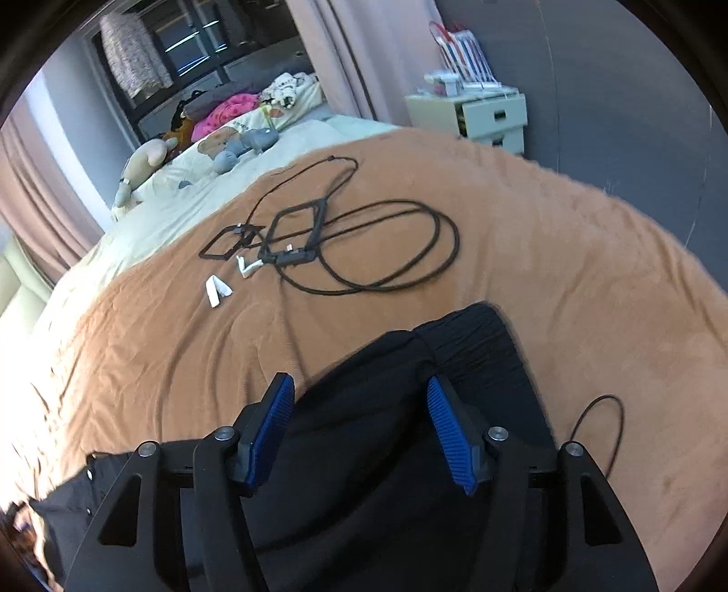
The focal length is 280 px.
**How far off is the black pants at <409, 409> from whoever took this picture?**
12.2 centimetres

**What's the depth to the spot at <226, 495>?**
4.9 centimetres

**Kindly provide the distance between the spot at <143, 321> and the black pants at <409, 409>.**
39.9 centimetres

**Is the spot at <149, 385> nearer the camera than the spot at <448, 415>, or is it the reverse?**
The spot at <448, 415>

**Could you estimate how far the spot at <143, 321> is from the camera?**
33.1 centimetres

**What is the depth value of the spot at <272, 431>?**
8.2 centimetres

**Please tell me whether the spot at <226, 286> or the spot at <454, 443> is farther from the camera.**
The spot at <226, 286>

